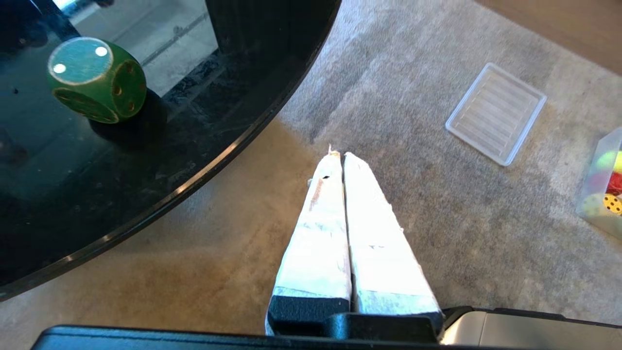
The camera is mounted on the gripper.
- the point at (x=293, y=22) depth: 337 millimetres
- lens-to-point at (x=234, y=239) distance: 686 millimetres
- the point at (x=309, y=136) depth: 786 millimetres
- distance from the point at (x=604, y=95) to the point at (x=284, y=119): 927 millimetres
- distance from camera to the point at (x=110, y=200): 254 millimetres
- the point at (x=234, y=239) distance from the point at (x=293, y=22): 482 millimetres
